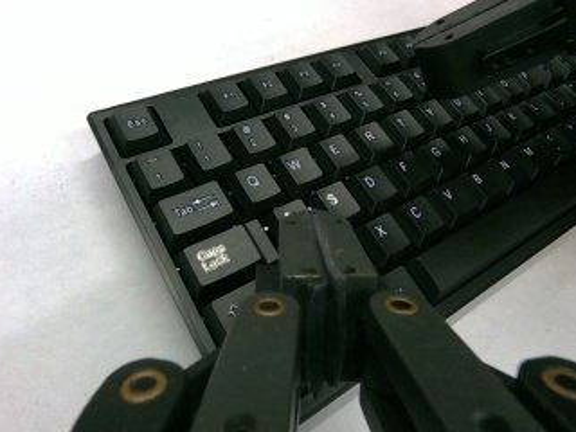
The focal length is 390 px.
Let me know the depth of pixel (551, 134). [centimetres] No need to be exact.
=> 19
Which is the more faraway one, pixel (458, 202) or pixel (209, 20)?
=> pixel (209, 20)
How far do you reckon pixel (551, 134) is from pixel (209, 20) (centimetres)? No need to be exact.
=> 19
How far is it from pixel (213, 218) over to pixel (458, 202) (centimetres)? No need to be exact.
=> 10
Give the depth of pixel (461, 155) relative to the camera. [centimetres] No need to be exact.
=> 17
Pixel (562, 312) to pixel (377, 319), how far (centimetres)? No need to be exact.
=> 14
